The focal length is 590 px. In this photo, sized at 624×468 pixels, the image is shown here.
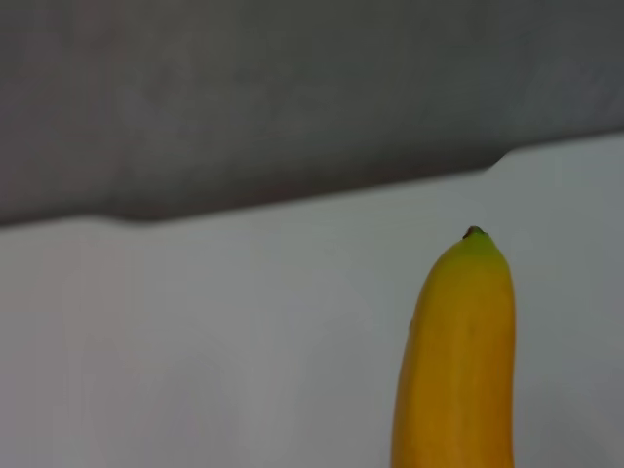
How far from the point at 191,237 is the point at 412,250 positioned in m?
0.167

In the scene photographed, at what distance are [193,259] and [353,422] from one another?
172 mm

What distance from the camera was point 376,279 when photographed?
41.9 centimetres

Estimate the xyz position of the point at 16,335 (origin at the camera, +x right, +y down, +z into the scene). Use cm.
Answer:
(-18.0, 6.2, 37.4)

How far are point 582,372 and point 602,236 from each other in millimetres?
144

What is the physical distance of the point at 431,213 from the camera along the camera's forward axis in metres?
0.481

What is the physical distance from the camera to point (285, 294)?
0.405m

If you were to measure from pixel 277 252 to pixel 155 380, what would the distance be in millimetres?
135

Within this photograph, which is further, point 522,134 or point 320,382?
point 522,134

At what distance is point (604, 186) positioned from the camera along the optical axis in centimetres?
51.2

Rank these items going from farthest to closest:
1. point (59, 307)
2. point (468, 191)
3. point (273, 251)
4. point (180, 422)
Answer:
1. point (468, 191)
2. point (273, 251)
3. point (59, 307)
4. point (180, 422)

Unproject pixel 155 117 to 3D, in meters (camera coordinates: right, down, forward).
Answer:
(-0.117, -0.093, 0.467)

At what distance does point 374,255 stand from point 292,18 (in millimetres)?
190

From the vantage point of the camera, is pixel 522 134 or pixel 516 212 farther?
pixel 522 134

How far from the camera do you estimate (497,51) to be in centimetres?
52.2

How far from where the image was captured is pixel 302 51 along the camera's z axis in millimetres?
469

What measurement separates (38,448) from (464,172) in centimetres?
41.8

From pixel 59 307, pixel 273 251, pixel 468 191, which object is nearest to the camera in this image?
pixel 59 307

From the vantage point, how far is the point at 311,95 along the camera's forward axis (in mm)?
494

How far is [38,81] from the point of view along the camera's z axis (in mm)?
425

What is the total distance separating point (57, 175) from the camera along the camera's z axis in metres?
0.472

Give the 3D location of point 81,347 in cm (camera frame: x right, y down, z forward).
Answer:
(-13.7, 6.8, 36.7)

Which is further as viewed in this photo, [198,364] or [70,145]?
[70,145]
